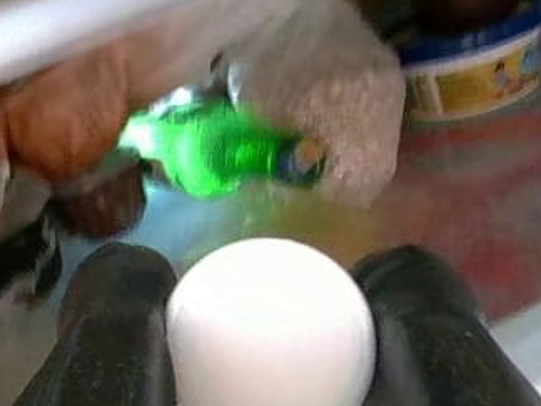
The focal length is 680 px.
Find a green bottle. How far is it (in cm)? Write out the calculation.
Position in the image: (221, 147)
Edges: (197, 197), (242, 111)
Apparent size = sqrt((242 - 197)^2 + (197 - 111)^2) = 97 px
True size: about 6.4 cm
Distance from the camera = focal length * true size / apparent size = 680 * 6.4 / 97 = 44.9 cm
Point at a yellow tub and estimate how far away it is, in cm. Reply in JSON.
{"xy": [476, 69], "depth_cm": 42.0}
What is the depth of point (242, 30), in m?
0.42
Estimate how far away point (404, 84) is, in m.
0.41
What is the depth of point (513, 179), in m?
0.35
